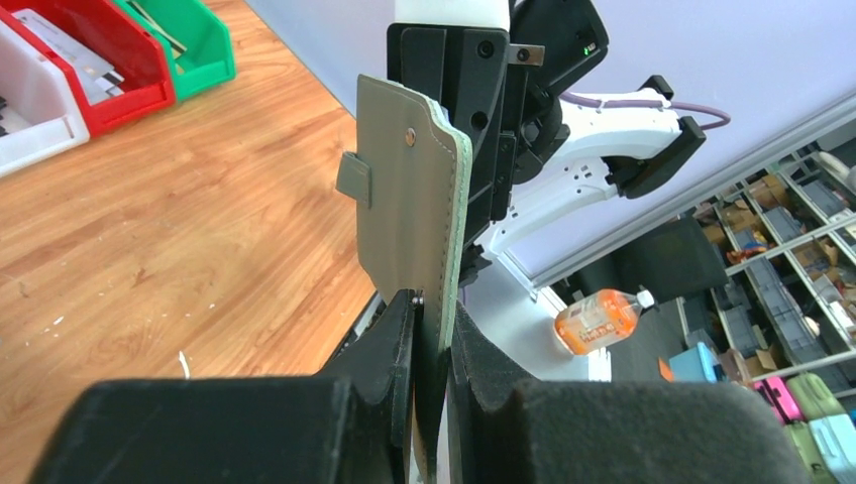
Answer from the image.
Question: which way to nudge the arm for the white bin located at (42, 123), left or right
Answer in a sentence.
Answer: Horizontally, the white bin is offset from the gripper to the left.

Question: How far is the white bin from where the picture was taken in cm? Answer in a sentence.
Answer: The depth of the white bin is 38.9 cm.

